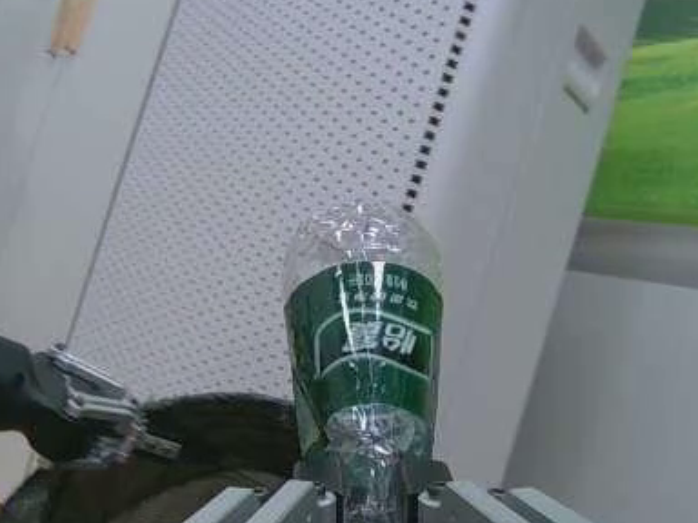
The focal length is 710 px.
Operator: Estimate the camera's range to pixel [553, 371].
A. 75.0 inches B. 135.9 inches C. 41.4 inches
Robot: C. 41.4 inches
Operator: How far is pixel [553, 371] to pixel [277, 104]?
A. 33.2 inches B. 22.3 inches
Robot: B. 22.3 inches
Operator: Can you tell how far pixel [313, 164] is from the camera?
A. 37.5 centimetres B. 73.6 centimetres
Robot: B. 73.6 centimetres
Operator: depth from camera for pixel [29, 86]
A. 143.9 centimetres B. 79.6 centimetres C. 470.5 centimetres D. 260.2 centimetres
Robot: A. 143.9 centimetres
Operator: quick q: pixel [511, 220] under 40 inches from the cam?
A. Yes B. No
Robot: A. Yes
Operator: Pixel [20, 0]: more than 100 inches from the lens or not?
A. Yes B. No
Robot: B. No
